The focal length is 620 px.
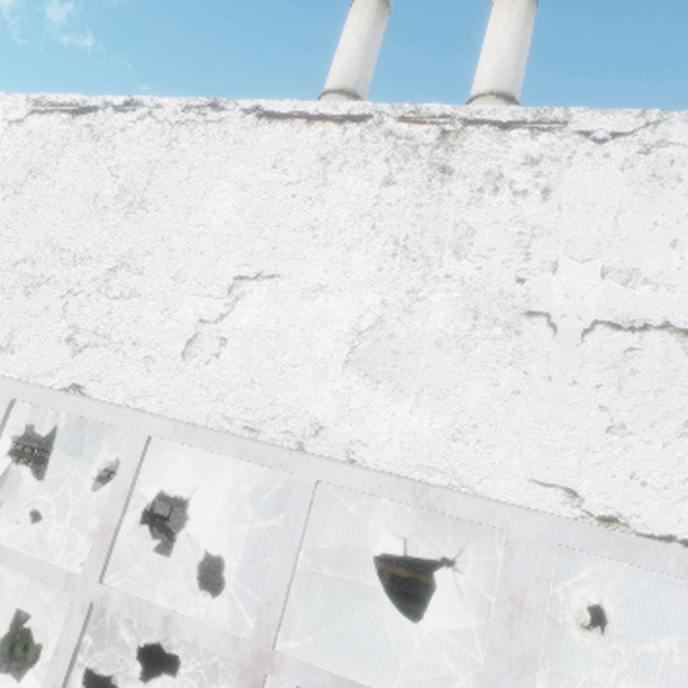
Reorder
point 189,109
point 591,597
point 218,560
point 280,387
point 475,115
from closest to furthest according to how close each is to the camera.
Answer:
point 280,387, point 475,115, point 189,109, point 591,597, point 218,560

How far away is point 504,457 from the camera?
3880mm

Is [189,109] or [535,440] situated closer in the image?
[535,440]

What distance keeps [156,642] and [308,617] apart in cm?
1237

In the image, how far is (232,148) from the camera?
509cm

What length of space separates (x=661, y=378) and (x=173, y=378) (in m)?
3.12

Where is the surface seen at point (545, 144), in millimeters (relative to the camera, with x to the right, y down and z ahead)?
(1369, -1399, 4568)

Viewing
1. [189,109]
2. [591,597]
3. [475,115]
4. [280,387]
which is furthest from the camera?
[591,597]

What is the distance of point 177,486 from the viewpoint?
69.2ft

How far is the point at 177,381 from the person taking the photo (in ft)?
14.5

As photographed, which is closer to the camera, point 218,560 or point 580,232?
point 580,232

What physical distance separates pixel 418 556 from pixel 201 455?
8.69m

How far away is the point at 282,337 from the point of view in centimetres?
441

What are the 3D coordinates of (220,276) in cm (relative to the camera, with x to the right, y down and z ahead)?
(-97, -52, 467)

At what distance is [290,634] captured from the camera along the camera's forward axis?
984 cm

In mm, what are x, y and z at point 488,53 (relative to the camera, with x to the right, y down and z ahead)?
(6292, -13097, 28954)

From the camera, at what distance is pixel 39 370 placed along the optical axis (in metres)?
4.68

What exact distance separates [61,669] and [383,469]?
2.49m

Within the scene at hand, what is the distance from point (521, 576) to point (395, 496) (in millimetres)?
807

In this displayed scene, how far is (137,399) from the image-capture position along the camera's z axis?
4.44 meters

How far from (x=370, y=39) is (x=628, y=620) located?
87.0 ft

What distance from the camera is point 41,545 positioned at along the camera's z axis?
492 inches

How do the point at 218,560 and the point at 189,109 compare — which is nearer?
the point at 189,109
